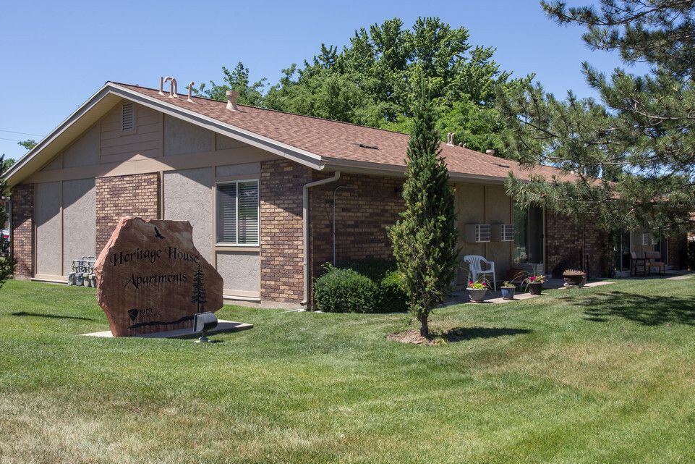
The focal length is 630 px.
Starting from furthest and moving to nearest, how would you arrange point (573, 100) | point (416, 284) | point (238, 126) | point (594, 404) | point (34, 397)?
point (238, 126) → point (573, 100) → point (416, 284) → point (594, 404) → point (34, 397)

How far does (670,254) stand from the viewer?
2429 centimetres

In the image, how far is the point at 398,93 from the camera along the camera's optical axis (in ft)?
138

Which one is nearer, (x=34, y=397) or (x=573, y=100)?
(x=34, y=397)

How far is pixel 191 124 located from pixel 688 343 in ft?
34.9

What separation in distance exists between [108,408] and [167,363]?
1896 mm

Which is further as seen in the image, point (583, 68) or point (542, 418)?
point (583, 68)

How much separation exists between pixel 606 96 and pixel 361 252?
544 cm

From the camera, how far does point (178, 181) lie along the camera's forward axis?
14449 mm

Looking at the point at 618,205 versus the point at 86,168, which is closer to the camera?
the point at 618,205

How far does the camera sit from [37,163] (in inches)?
705

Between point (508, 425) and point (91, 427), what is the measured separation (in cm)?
342

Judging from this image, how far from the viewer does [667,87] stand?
1026 centimetres

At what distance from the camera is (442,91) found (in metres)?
42.3

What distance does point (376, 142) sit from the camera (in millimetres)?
16096

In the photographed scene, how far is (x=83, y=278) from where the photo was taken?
16325mm

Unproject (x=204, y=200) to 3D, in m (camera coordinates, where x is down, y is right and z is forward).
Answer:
(-0.71, -3.17, 13.97)

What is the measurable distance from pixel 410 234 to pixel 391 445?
447 cm

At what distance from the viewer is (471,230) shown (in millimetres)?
15464

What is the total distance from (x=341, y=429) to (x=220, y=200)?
9.26 m

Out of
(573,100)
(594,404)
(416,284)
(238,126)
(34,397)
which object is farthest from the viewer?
(238,126)

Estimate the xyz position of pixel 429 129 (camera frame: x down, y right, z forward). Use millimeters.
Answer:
(-1455, 1164, 8983)

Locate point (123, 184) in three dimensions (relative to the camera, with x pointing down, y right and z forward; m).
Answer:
(-1.19, -5.59, 15.71)
